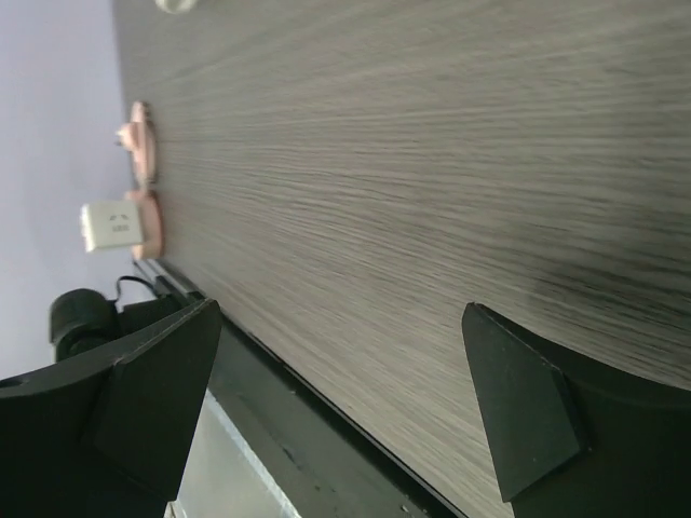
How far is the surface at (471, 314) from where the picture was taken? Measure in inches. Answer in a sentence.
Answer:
It's 5.4 inches away.
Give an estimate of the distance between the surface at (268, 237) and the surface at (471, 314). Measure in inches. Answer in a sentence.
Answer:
My estimate is 8.2 inches.
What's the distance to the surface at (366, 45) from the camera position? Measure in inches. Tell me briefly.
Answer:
7.9 inches.
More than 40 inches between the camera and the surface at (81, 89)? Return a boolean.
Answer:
False
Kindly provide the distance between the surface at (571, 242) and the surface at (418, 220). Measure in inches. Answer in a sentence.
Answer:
I'd say 2.7 inches.
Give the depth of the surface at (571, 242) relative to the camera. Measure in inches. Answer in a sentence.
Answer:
It's roughly 5.4 inches from the lens.
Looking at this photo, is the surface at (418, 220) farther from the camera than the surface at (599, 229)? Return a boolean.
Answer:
True
